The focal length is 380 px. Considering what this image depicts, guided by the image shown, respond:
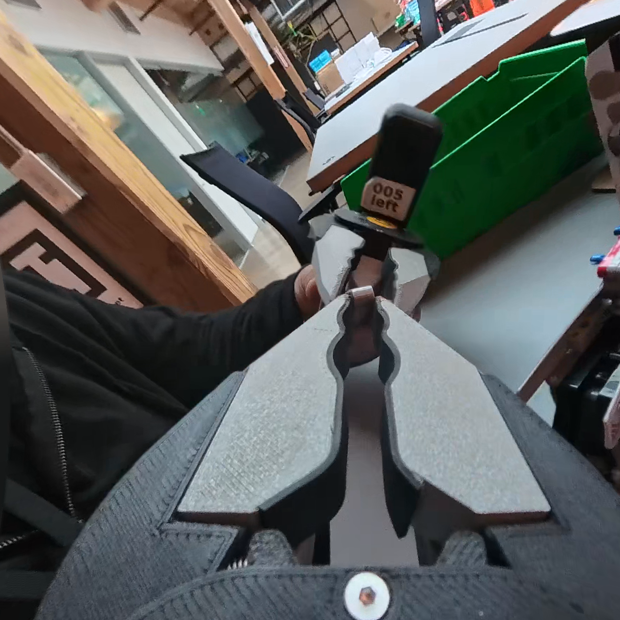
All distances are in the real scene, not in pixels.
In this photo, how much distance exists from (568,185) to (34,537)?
0.554 meters

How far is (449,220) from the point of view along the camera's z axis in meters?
0.405

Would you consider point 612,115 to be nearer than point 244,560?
No

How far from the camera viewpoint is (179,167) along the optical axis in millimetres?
4584

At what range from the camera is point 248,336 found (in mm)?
426

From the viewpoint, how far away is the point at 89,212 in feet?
3.286

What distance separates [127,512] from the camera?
0.067m

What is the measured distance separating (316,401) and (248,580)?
4.0cm

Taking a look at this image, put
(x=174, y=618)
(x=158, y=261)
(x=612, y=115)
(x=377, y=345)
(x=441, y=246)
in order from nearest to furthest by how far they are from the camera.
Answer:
(x=174, y=618) < (x=377, y=345) < (x=612, y=115) < (x=441, y=246) < (x=158, y=261)

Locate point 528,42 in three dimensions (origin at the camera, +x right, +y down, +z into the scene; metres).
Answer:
(0.434, -0.524, 0.729)

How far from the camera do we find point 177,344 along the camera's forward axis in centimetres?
43.9

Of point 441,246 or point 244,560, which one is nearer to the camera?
point 244,560

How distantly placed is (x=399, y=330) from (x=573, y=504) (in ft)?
0.203

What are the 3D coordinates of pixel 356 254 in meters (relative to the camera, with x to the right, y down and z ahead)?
(0.032, -0.034, 0.244)

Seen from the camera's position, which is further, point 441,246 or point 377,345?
point 441,246

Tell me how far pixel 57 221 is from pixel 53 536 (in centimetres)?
67.9

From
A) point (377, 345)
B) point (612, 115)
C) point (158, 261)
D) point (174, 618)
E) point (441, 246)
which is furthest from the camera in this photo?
point (158, 261)

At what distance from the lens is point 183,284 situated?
1.084 metres

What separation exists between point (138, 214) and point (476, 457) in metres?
1.057

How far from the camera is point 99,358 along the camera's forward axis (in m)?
0.385

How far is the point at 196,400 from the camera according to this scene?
0.426m

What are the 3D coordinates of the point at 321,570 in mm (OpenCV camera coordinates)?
(2, 36, 50)

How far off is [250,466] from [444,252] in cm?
40.4
